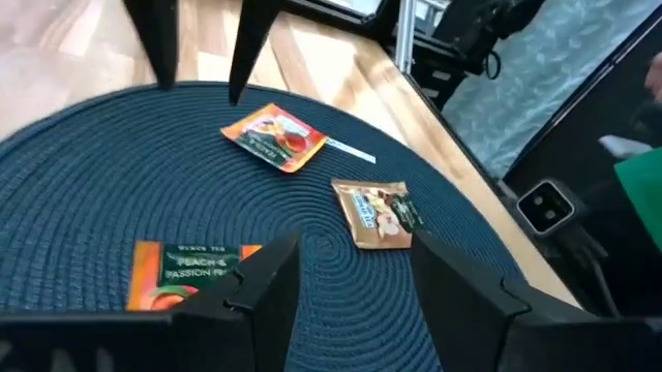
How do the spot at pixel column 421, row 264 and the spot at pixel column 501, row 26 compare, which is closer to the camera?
The spot at pixel column 421, row 264
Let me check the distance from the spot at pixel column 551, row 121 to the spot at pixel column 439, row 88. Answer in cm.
About 161.1 cm
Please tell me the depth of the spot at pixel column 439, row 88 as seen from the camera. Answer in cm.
About 71.8 cm
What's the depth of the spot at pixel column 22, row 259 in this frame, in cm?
About 15.1 cm
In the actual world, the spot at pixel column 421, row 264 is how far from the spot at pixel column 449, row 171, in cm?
About 30.3 cm
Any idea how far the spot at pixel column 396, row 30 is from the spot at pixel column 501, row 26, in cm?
About 25.2 cm
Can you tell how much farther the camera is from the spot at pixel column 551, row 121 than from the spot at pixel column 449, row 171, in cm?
About 155.4 cm
